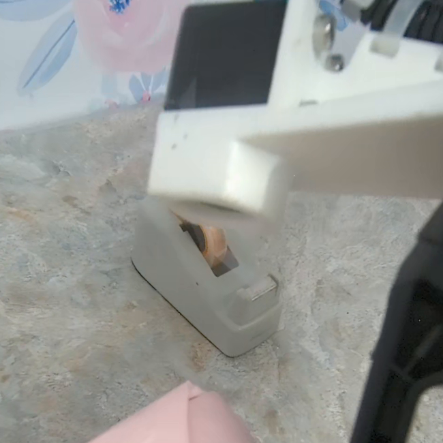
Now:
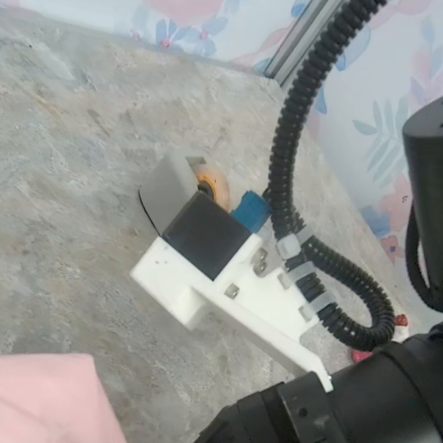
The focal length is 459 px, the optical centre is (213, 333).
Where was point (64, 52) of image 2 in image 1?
[32, 153]
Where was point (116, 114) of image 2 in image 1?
[95, 189]
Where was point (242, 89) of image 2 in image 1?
hidden
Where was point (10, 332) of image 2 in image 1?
out of view
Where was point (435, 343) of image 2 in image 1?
moved
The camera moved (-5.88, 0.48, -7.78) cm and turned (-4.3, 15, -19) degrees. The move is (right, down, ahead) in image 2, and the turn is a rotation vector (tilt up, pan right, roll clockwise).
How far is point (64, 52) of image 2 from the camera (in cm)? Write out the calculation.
In image 1: (32, 153)
Lens distortion: small, but non-square pixels can throw off triangulation
Depth by eye ≈ 42.6 cm
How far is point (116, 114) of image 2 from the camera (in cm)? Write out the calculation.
In image 1: (95, 189)
Lens distortion: small, but non-square pixels can throw off triangulation
Depth by eye ≈ 42.8 cm
